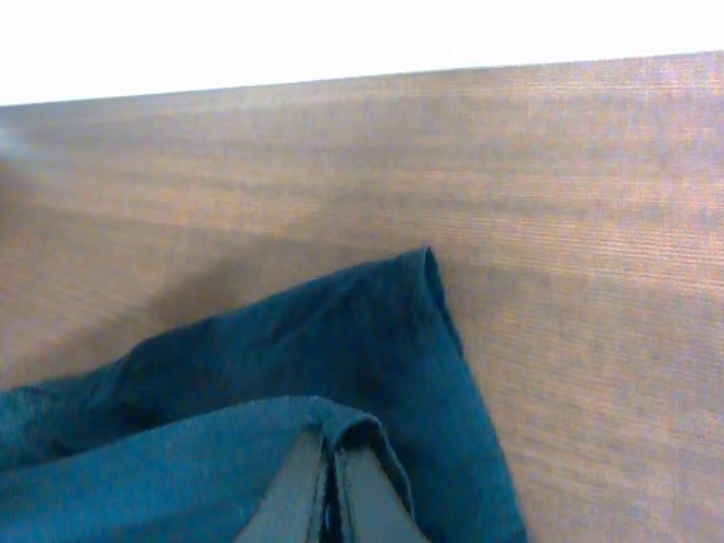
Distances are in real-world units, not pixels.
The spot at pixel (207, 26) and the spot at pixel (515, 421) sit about 36.8 centimetres from each other.
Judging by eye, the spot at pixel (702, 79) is 27.9 centimetres from the camera.
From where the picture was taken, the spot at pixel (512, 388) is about 25.1 centimetres away.
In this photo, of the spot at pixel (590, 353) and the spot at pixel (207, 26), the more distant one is the spot at pixel (207, 26).
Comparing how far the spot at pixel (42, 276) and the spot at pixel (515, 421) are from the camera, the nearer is the spot at pixel (515, 421).
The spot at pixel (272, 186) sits 37.5 centimetres from the camera.
